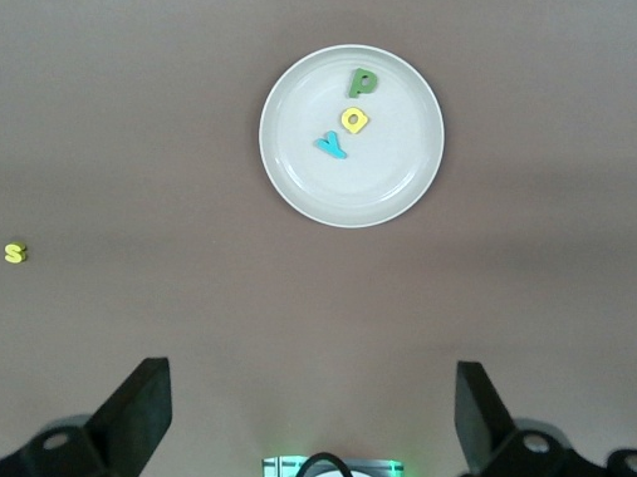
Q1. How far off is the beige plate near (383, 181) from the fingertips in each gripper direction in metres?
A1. Right 0.053m, up 0.030m and forward 0.396m.

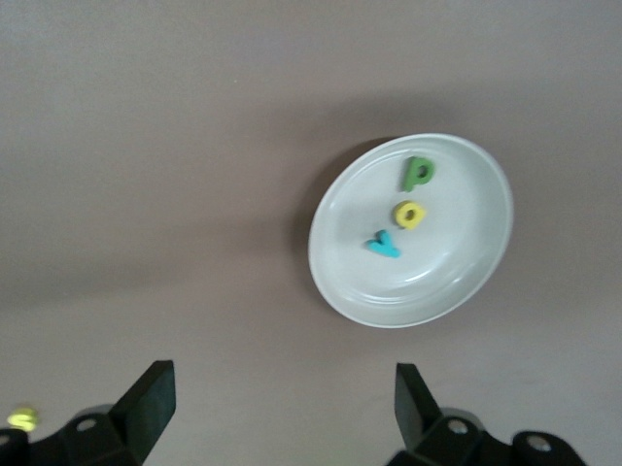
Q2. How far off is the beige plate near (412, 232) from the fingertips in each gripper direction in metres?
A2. Right 0.111m, up 0.037m and forward 0.214m.

